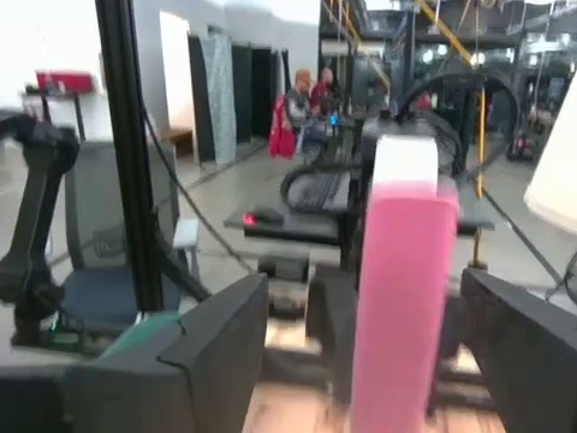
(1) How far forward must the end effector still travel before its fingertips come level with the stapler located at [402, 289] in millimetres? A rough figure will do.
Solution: About 13 mm.
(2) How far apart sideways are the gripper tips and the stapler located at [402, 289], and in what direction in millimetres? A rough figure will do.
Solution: Right: 12 mm.
